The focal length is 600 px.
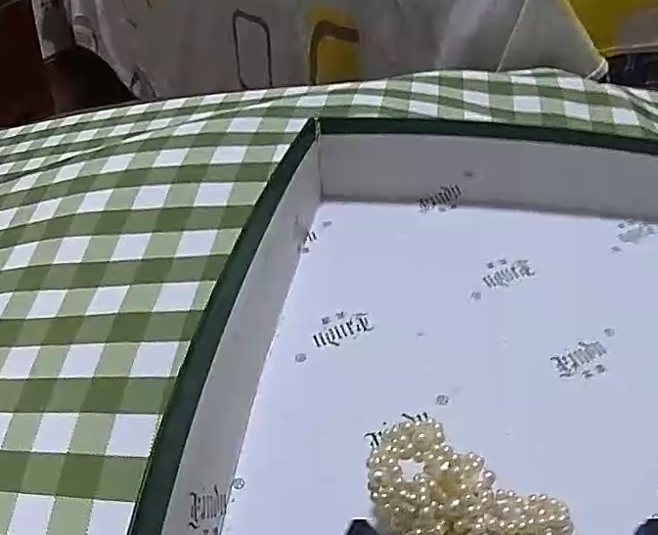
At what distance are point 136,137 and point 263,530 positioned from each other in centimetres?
22.6

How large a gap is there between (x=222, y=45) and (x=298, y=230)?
0.641m

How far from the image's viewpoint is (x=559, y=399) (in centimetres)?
15.3

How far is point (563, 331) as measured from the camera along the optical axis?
0.567 ft

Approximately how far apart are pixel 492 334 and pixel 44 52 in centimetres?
215.4

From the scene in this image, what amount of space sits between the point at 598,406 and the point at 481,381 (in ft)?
0.111

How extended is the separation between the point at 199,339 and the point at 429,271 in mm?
88

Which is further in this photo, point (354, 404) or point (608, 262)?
point (608, 262)

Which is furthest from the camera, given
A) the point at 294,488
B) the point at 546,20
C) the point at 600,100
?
the point at 546,20

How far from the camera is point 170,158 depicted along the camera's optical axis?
0.275 m

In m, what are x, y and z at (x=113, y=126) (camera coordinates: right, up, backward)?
(-0.152, 0.099, -0.391)

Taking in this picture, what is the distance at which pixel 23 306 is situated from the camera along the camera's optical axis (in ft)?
0.712

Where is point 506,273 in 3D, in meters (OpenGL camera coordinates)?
(0.059, -0.001, -0.196)

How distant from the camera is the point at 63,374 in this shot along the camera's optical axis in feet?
0.613

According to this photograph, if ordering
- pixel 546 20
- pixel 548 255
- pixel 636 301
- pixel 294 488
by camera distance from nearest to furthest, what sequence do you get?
pixel 294 488, pixel 636 301, pixel 548 255, pixel 546 20

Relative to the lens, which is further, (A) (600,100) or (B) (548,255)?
(A) (600,100)

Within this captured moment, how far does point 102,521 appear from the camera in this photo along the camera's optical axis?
144 millimetres

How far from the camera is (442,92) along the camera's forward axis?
323 millimetres

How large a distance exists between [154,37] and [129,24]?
0.171m

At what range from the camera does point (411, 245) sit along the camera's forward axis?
21.1 cm

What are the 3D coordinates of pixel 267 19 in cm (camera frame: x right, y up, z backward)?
(-8.4, 27.8, -64.0)

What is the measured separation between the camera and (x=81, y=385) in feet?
0.595
